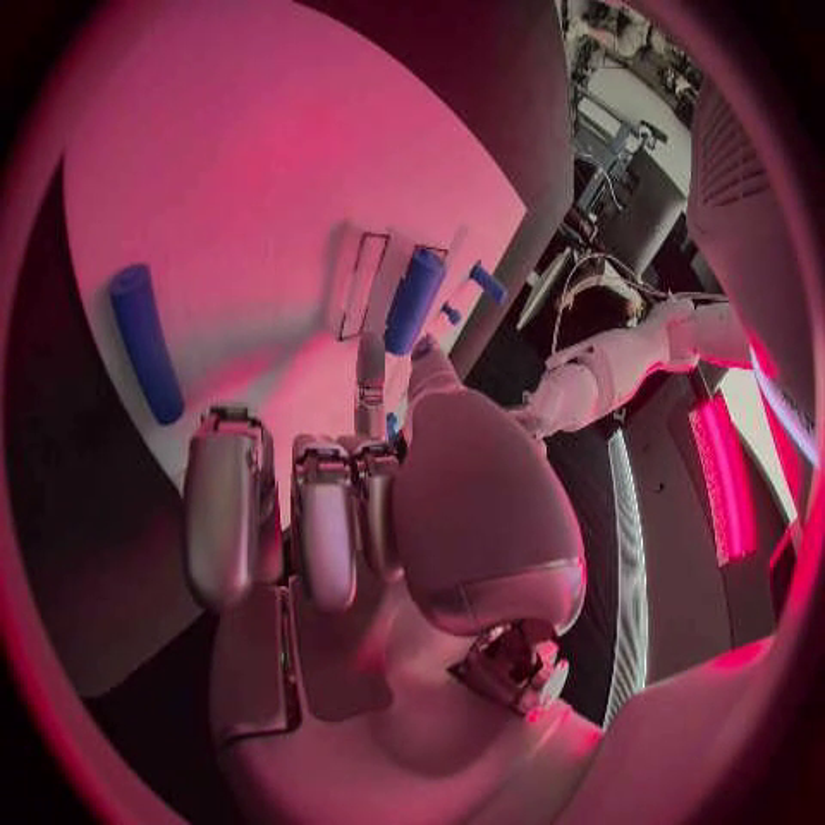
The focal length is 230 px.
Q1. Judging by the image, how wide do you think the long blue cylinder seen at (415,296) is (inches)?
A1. 1.0 inches

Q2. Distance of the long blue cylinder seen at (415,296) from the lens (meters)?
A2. 0.138 meters

